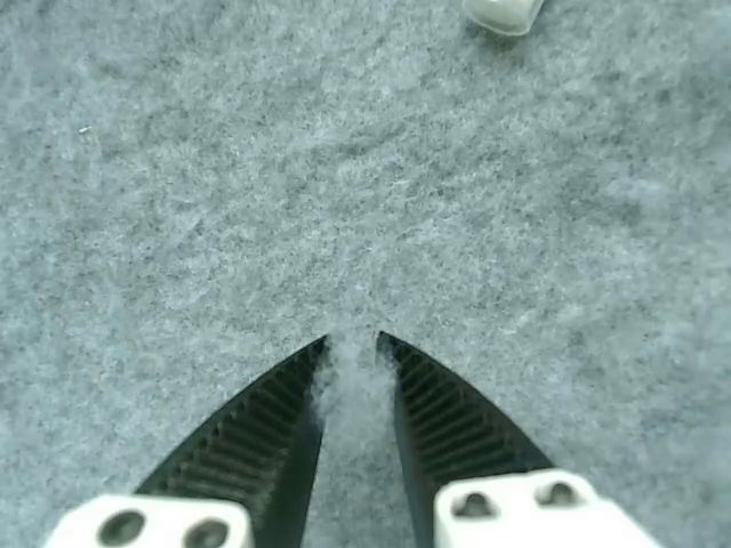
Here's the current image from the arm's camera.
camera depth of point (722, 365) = 12.8 cm.
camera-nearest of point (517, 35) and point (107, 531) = Point (107, 531).
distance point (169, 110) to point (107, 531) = 11.0 cm.
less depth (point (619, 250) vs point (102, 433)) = Point (619, 250).
